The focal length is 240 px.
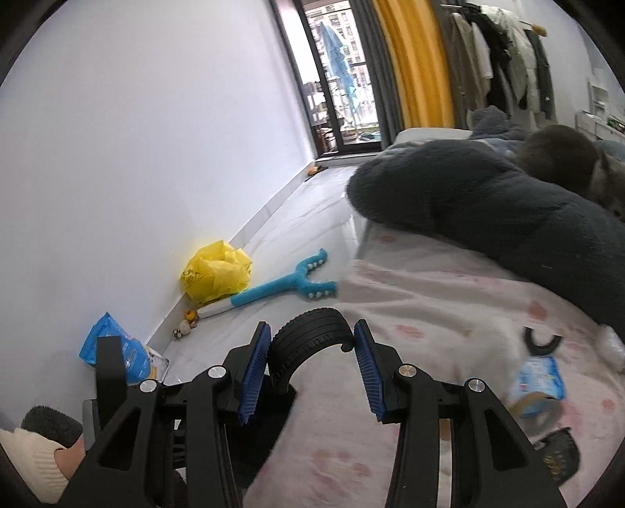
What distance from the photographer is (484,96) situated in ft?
3.224

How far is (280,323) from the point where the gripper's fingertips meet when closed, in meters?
0.763

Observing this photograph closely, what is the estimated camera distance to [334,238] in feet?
3.942

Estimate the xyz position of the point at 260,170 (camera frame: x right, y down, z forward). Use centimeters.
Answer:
(-34.3, -61.7, 149.2)

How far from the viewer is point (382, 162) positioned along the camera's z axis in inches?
12.35

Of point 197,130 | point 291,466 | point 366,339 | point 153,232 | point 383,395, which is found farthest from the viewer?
point 197,130

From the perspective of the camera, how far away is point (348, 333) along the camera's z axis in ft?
0.347

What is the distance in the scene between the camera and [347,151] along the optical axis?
2.181 metres

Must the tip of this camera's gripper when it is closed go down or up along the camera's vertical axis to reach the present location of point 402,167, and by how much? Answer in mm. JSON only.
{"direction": "up", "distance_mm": 165}

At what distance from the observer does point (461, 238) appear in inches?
11.56

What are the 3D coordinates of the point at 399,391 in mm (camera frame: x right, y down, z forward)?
(29, 42, 68)

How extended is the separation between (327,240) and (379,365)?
1138mm

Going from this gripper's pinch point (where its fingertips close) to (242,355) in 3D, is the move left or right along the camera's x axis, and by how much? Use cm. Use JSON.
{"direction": "left", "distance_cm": 2.9}

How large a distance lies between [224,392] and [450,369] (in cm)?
19.3

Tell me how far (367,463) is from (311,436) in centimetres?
5.7

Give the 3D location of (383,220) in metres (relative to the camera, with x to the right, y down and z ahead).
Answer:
(0.113, -0.069, 0.368)

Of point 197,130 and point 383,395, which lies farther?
point 197,130

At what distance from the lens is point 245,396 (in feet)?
0.224

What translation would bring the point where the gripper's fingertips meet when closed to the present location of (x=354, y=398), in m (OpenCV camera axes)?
(0.036, 0.081, 0.054)

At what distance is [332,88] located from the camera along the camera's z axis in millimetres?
1823

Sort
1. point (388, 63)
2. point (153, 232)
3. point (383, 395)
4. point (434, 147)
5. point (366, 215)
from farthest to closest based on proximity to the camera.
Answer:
point (388, 63) > point (153, 232) > point (366, 215) > point (434, 147) > point (383, 395)

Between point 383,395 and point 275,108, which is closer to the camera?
point 383,395

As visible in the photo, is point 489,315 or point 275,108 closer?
point 489,315

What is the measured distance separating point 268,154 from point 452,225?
1.546 meters

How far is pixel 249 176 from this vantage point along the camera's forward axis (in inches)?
55.25

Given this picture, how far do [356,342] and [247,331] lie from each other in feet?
2.733

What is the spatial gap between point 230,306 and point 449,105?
76.28 inches
